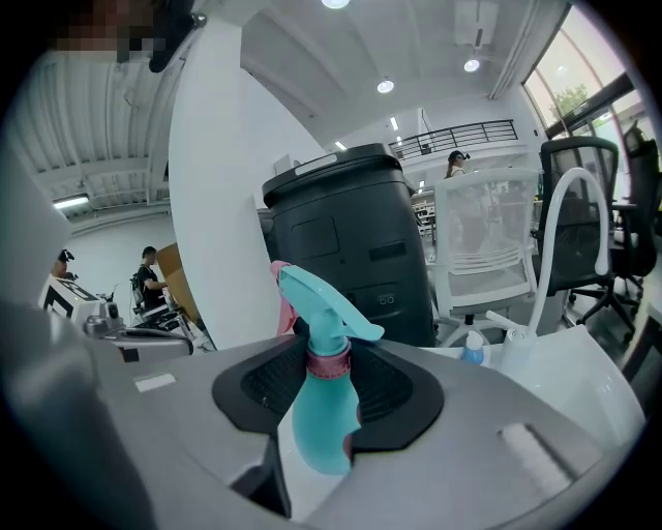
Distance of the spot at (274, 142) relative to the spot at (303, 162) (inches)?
Approx. 20.6 in.

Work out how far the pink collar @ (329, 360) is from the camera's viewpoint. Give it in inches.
Approx. 3.5 in.

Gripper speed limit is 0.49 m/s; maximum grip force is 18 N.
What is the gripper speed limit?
0.49 m/s

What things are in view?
Spray bottle, large dark bin, office chairs, white faucet, people, railing, ceiling lights

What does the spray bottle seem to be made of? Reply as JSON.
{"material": "plastic"}

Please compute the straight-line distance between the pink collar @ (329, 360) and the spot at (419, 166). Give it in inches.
Approx. 225.1 in.

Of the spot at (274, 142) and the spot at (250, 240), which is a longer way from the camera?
The spot at (274, 142).

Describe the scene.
A teal and pink spray bottle is in front of the camera, at the gripper. Behind it are a large dark bin, office chairs and a curved white faucet over a white basin. The room is bright with a high white ceiling, an upper level with a railing, and a few people in the background.

